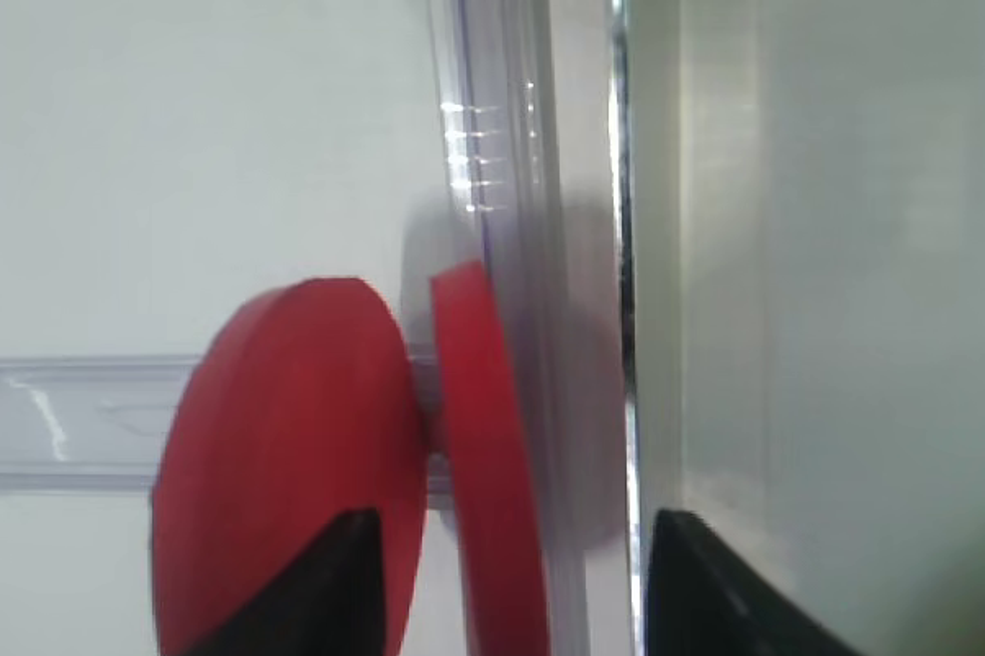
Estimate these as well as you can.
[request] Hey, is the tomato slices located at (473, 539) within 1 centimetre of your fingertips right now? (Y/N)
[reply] N
